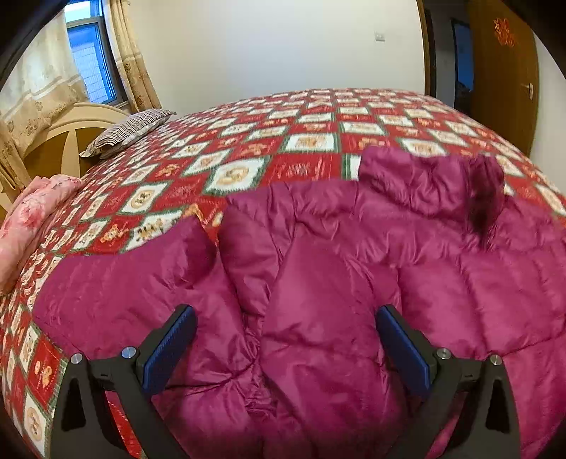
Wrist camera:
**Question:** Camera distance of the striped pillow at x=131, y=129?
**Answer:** 87.9 centimeters

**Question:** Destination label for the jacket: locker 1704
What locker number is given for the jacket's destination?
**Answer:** Locker 1704

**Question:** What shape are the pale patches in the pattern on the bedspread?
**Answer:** Roughly square

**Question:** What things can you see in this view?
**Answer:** There is a bed with a patterned cover, a puffer jacket, pillows, a headboard, a window with curtains, and a doorway.

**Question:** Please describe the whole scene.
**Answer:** A magenta puffer jacket lies spread out on a bed with a red patterned cover. Pillows and a headboard are on the left near a curtained window, and a doorway with a brown door is at the back right. Dark gripper fingers with blue pads reach in from the bottom.

